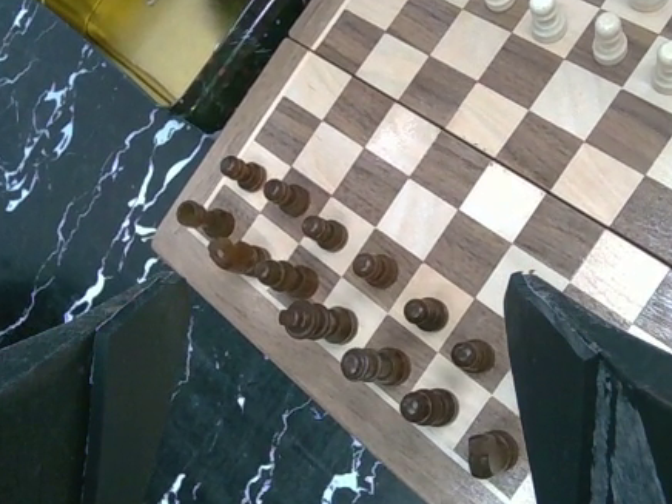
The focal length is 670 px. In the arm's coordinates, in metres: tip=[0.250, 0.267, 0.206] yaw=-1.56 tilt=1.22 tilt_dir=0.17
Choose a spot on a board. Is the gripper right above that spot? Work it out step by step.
Board: at (497, 156)
Where the gripper would land: (502, 353)
Offset right in the image: about 0.004 m
Offset up in the image: about 0.090 m
Image right, in the arm's axes = (cos(yaw), sin(yaw)) = (cos(-1.56), sin(-1.56)) = (0.011, -1.000)
Image up, in the arm's axes = (-sin(yaw), cos(yaw)) = (1.000, 0.011)
Move = offset right * image right + offset up * image up = 0.004 * (0.011, -1.000) + 0.090 * (1.000, 0.011) = (0.090, -0.003) m
Goal = tip + move = (0.250, 0.267) + (0.090, -0.003) = (0.340, 0.264) m
Length of the move = sqrt(0.090^2 + (-0.003)^2) = 0.090 m
Lined up (within 0.02 m)? 0.090 >= 0.02, so no
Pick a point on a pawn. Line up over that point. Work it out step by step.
Pawn: at (546, 16)
Where the gripper would land: (502, 353)
Offset right in the image: about 0.036 m
Offset up in the image: about 0.146 m
Image right, in the arm's axes = (cos(yaw), sin(yaw)) = (cos(-1.56), sin(-1.56)) = (0.011, -1.000)
Image up, in the arm's axes = (-sin(yaw), cos(yaw)) = (1.000, 0.011)
Move = offset right * image right + offset up * image up = 0.036 * (0.011, -1.000) + 0.146 * (1.000, 0.011) = (0.146, -0.034) m
Goal = tip + move = (0.250, 0.267) + (0.146, -0.034) = (0.396, 0.233) m
Length of the move = sqrt(0.146^2 + (-0.034)^2) = 0.150 m
Lined up before the move (within 0.02 m)? 0.150 >= 0.02, so no
